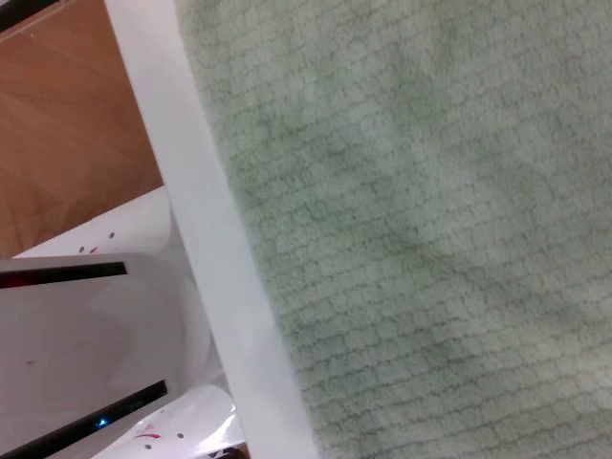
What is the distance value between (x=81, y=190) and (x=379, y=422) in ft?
3.493

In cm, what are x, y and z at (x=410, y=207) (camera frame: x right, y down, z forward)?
(4.3, -1.1, 25.4)

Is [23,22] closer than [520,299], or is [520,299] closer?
[520,299]

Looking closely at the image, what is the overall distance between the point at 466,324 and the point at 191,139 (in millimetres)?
155

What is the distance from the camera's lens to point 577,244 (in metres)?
0.238

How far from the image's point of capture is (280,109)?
27.0cm

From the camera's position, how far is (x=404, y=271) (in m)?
0.255

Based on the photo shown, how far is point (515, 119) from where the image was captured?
0.800ft

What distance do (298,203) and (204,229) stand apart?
50 millimetres

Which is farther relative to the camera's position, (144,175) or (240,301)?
(144,175)

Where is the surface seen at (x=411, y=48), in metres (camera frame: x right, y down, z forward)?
(0.043, -0.080, 0.255)

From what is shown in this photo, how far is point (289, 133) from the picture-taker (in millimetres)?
269

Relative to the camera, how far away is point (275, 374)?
27.1cm

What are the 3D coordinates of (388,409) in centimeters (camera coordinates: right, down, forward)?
(3.4, 7.9, 25.6)

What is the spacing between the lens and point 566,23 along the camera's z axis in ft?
0.786

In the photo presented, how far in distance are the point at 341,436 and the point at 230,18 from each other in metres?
0.200

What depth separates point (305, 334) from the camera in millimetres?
266

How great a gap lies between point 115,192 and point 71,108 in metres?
0.195

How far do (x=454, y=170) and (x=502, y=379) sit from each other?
0.296 feet

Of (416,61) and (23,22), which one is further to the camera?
(23,22)

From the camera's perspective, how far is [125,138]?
3.797 ft
